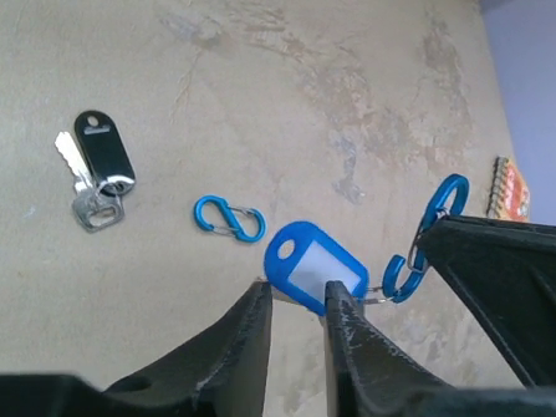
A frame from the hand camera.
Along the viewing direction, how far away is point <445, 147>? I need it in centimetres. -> I'd estimate 51.5 cm.
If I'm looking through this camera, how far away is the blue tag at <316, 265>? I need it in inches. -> Somewhere near 5.6 in.
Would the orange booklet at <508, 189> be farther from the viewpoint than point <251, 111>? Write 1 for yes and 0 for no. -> 1
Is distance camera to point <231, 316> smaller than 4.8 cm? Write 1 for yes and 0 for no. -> 0
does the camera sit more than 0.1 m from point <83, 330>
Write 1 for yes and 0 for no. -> 1
